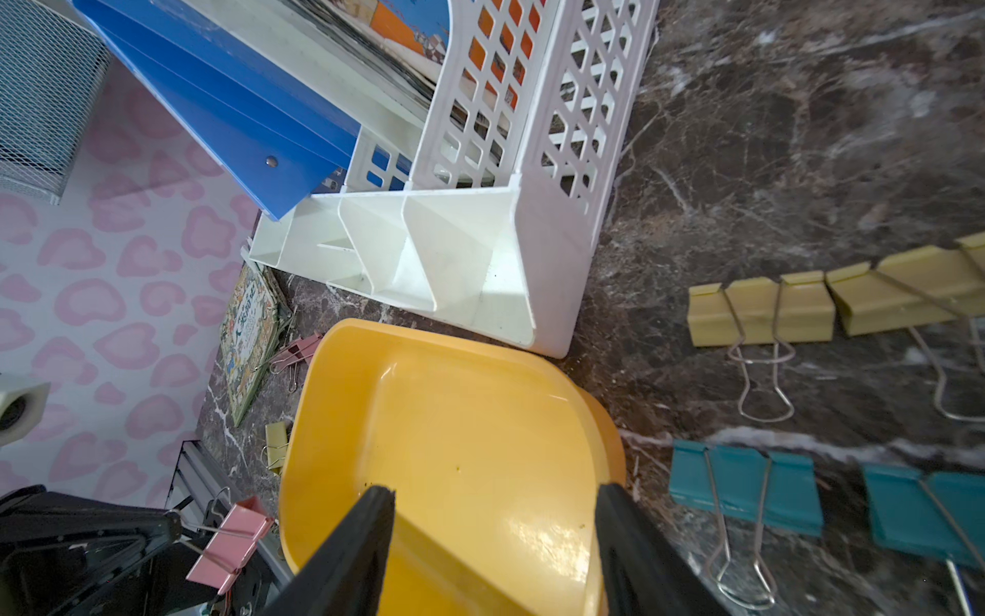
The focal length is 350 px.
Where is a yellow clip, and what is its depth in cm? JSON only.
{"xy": [805, 313], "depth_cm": 13.9}
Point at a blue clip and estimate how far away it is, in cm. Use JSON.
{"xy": [791, 509], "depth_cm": 13.0}
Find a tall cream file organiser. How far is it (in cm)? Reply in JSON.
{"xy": [473, 247], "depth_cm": 25.2}
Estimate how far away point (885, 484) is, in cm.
12.5
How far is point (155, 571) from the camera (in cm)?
34.7
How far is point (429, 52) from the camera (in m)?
0.221
